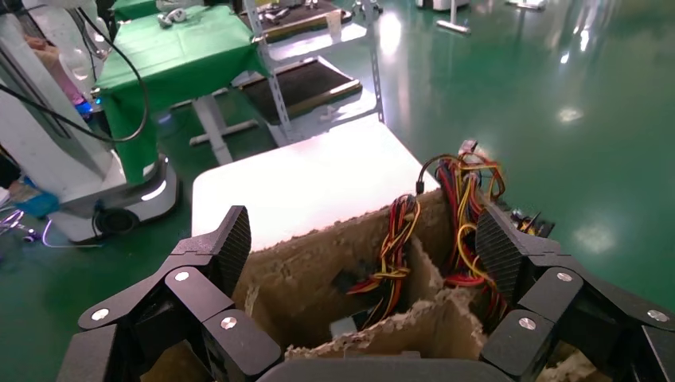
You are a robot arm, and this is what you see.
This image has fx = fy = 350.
Prompt: How far are the surface at (x=603, y=170) and the surface at (x=625, y=102) from each other?
Response: approx. 2.2 ft

Prompt: How much farther into the scene does the surface at (x=477, y=83) lie than the surface at (x=625, y=102)?
Response: approx. 1.4 ft

Prompt: please estimate depth for the surface at (x=548, y=65)
Response: approx. 7.8 ft

Prompt: How far away from the viewer does the surface at (x=603, y=170) sit?
Response: approx. 5.2 ft

